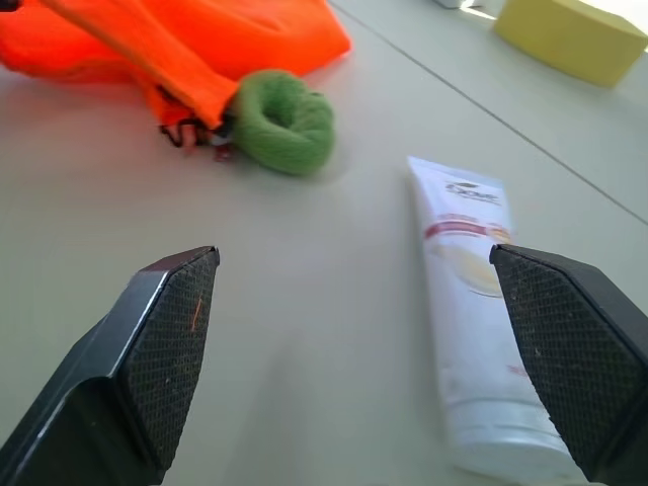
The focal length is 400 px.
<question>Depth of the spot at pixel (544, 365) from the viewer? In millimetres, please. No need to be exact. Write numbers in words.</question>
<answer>seventy-eight millimetres</answer>
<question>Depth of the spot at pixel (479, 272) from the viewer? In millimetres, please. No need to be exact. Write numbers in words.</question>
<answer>one hundred fifty-nine millimetres</answer>
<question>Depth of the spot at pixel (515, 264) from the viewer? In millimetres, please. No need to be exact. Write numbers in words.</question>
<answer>ninety-one millimetres</answer>
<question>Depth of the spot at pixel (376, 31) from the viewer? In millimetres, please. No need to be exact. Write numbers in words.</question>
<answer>three hundred fifty millimetres</answer>
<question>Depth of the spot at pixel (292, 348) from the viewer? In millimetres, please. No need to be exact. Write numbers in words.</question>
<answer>one hundred thirty-six millimetres</answer>
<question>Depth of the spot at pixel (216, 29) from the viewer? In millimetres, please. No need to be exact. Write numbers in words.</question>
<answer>two hundred one millimetres</answer>
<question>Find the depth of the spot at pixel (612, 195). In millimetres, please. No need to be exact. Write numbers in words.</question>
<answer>two hundred sixty-six millimetres</answer>
